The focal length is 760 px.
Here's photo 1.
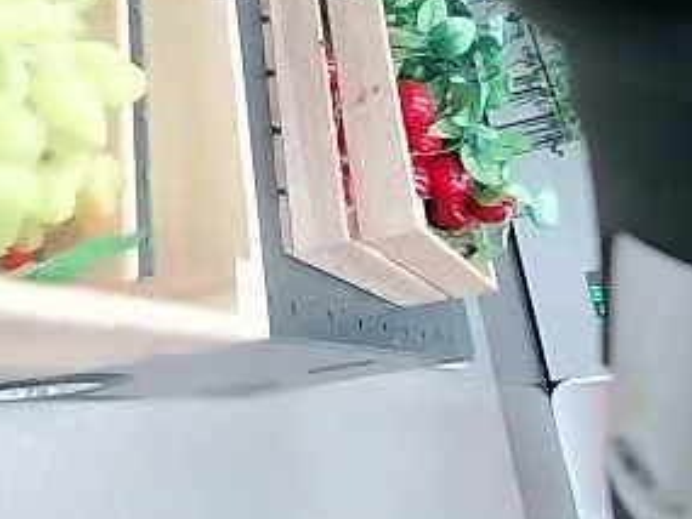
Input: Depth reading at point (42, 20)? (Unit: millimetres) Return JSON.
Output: {"result_mm": 222}
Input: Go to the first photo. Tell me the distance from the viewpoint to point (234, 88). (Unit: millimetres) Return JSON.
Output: {"result_mm": 293}
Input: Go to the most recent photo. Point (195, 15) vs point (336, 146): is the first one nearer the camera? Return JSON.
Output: {"result": true}
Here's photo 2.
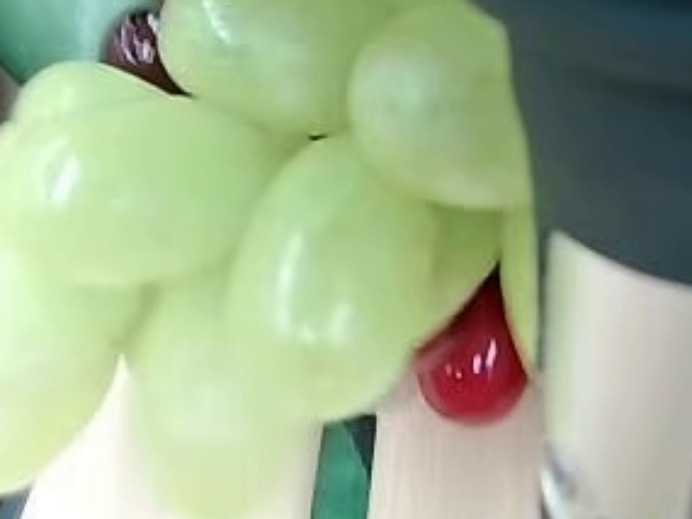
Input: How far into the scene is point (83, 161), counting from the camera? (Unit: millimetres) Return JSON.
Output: {"result_mm": 99}
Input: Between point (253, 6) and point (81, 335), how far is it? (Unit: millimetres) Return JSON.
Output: {"result_mm": 53}
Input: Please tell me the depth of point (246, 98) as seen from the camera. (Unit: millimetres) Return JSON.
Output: {"result_mm": 103}
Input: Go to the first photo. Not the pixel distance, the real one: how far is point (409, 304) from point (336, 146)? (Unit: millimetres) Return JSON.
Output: {"result_mm": 234}
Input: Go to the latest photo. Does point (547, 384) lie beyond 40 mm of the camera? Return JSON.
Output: {"result": true}
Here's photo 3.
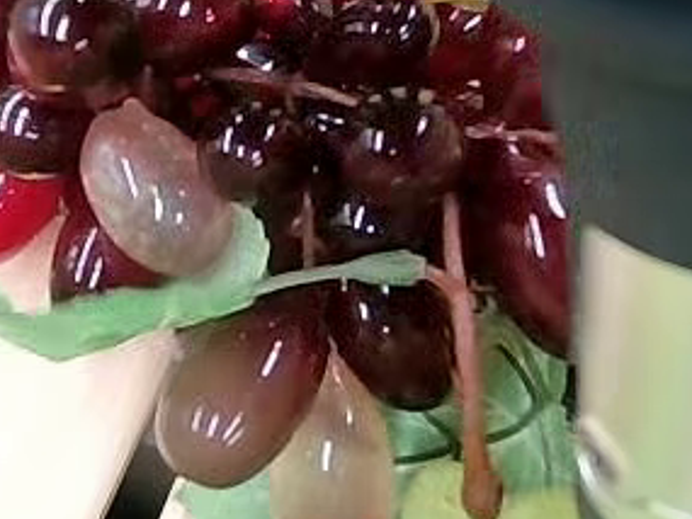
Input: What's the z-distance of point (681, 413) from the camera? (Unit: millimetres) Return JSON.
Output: {"result_mm": 67}
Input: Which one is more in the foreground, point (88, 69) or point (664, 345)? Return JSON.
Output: {"result": "point (664, 345)"}
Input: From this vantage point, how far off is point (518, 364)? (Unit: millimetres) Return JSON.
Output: {"result_mm": 129}
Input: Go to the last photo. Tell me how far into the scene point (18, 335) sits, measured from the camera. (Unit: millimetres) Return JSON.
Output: {"result_mm": 110}
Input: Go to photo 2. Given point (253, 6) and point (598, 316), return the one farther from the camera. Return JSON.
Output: {"result": "point (253, 6)"}
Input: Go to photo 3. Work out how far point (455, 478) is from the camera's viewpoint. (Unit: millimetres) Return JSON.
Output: {"result_mm": 108}
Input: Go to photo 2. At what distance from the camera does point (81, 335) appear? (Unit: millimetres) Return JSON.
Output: {"result_mm": 110}
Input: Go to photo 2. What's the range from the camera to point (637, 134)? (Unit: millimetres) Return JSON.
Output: {"result_mm": 54}
